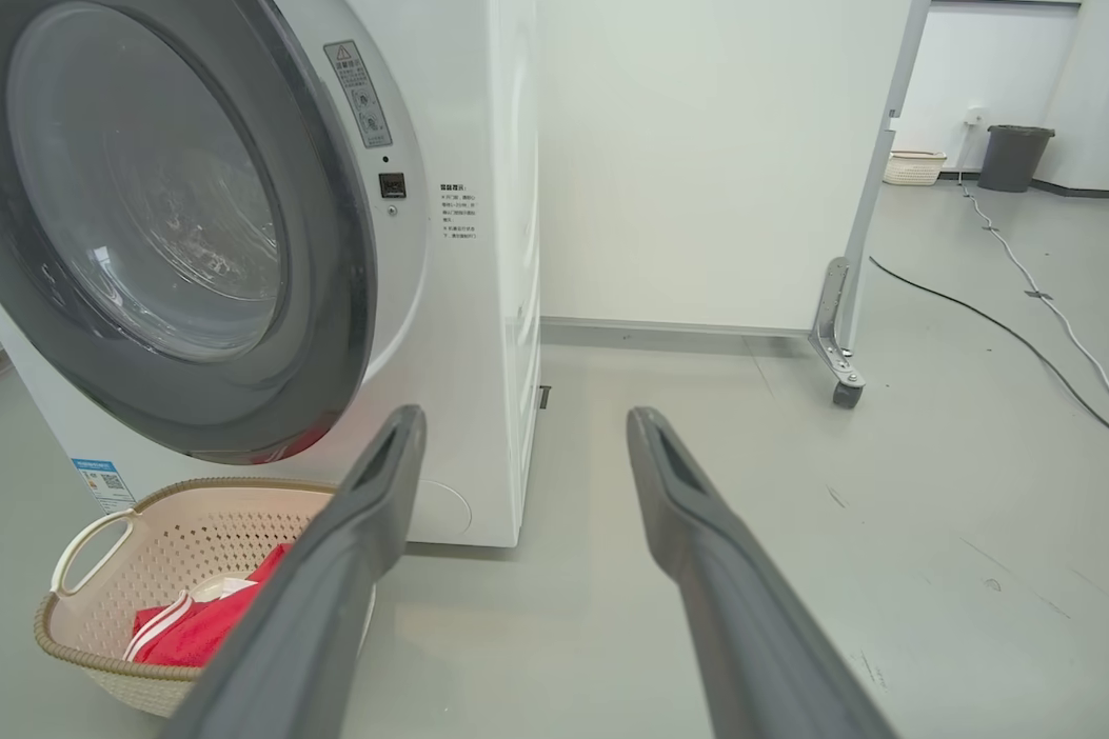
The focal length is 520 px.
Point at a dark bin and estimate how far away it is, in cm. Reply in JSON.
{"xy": [1017, 144], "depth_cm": 237.4}
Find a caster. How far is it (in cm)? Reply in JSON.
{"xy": [845, 394], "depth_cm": 90.6}
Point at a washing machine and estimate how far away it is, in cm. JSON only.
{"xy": [208, 246], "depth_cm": 51.6}
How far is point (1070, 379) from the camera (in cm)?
96.2
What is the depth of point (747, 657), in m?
0.062
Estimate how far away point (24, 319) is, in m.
0.500
